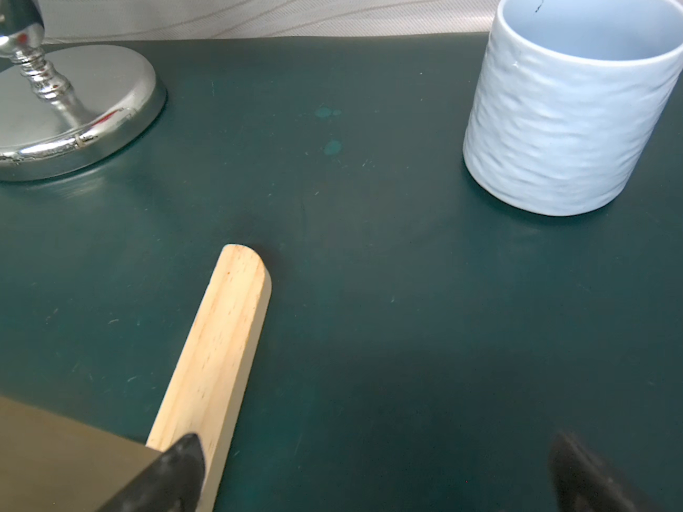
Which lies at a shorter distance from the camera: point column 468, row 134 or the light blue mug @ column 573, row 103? the light blue mug @ column 573, row 103
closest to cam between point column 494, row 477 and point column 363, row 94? point column 494, row 477
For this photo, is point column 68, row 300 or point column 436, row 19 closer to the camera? point column 68, row 300
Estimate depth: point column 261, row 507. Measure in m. 0.149 m
